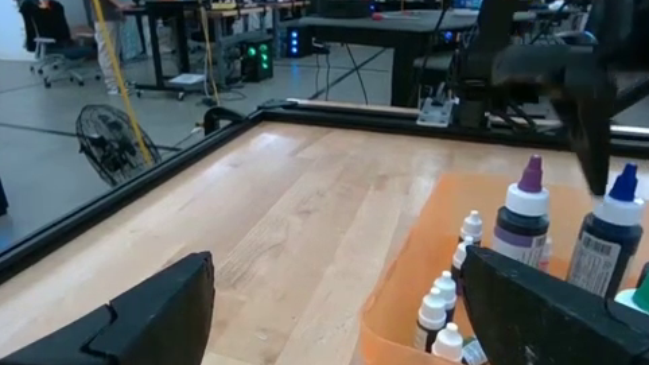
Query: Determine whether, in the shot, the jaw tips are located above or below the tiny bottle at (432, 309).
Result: Above.
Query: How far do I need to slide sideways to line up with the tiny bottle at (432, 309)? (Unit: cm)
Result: Right: 7.9 cm.
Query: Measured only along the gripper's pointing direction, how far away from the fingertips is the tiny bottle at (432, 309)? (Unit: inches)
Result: 5.6 in.
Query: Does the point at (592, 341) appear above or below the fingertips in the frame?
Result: Below.
